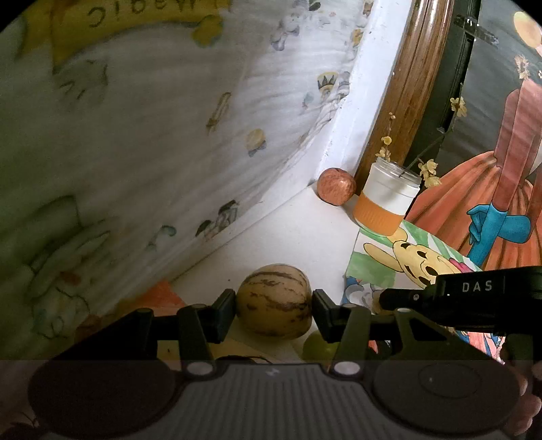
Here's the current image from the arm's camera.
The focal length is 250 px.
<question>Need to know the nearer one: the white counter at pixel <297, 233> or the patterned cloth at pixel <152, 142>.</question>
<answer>patterned cloth</answer>
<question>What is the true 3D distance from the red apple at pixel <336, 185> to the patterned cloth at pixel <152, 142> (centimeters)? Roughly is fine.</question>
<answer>36</answer>
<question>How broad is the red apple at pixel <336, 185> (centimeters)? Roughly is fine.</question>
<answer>7</answer>
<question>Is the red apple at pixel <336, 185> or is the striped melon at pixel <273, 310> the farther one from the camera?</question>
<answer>red apple</answer>
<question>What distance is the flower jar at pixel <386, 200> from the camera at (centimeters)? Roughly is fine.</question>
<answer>34</answer>
